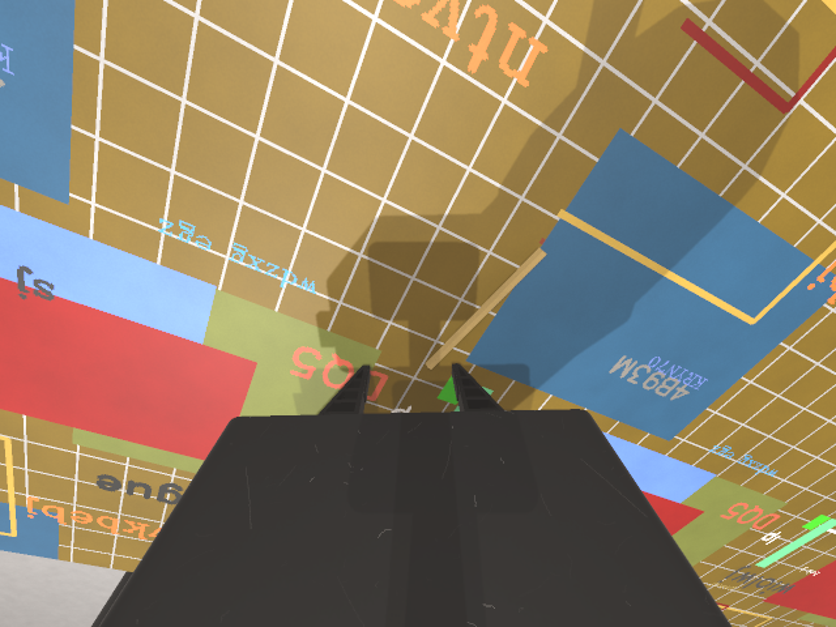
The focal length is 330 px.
**Need to align with the driver bit: what's my horizontal and vertical correction?
(1) 1.4 inches to the right / 1.3 inches up
(2) 1.4 inches to the left / 1.3 inches up
(3) 1.4 inches to the left / 1.3 inches down
(4) 1.4 inches to the right / 1.3 inches down**
(1) 1.4 inches to the right / 1.3 inches up

**Camera view: pixel (717, 288) left or right of the gripper?
(1) right
(2) left**
(1) right

**Give the distance from the end effector fingertips to pixel (618, 220).
(1) 4.5 inches
(2) 9.6 inches**
(1) 4.5 inches

**where's pixel (661, 321) from the tool tip, lateral vertical and depth
(1) 4.9 inches to the left / 0.8 inches down / 0.2 inches forward
(2) 4.9 inches to the right / 0.8 inches down / 0.2 inches forward
(3) 4.9 inches to the left / 0.8 inches up / 0.2 inches forward
(4) 4.9 inches to the right / 0.8 inches up / 0.2 inches forward**
(4) 4.9 inches to the right / 0.8 inches up / 0.2 inches forward

**What distance along the pointing axis separates the jaws from pixel (717, 288)? Answer in inches.**
0.3 inches

